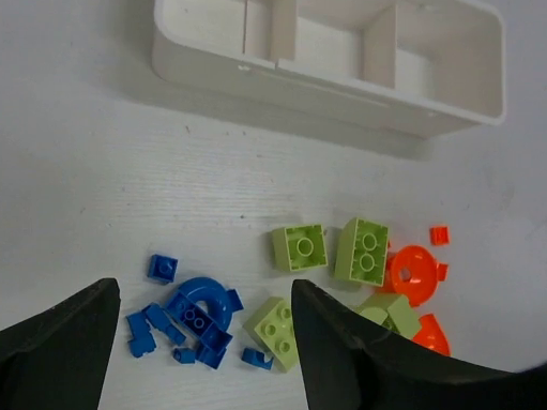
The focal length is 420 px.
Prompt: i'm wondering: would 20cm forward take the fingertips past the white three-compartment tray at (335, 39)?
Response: no

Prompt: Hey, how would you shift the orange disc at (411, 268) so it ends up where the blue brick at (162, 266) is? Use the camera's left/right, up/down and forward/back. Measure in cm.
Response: left 19.3, up 0.6 and back 6.8

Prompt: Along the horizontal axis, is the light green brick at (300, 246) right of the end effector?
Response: yes

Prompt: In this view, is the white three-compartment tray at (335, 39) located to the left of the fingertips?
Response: no

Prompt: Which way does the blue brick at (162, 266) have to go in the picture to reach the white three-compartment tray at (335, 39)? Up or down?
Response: up

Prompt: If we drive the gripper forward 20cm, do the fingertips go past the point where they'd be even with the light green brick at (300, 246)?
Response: yes

